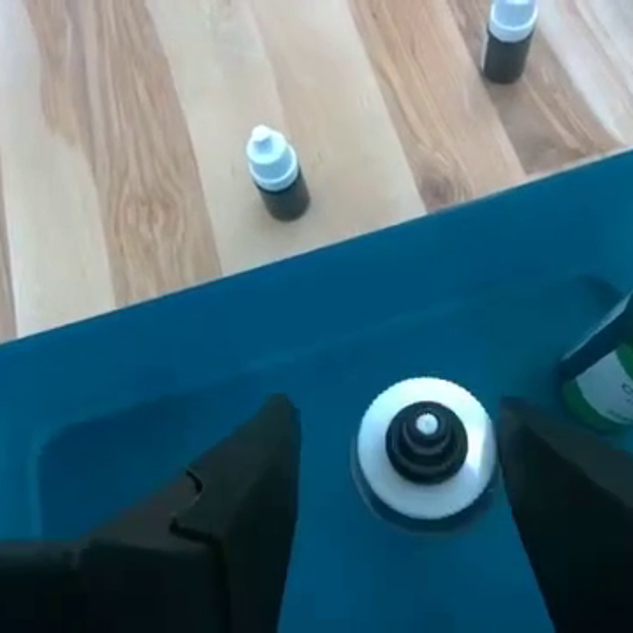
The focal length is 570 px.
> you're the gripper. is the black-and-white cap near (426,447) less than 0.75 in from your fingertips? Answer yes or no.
yes
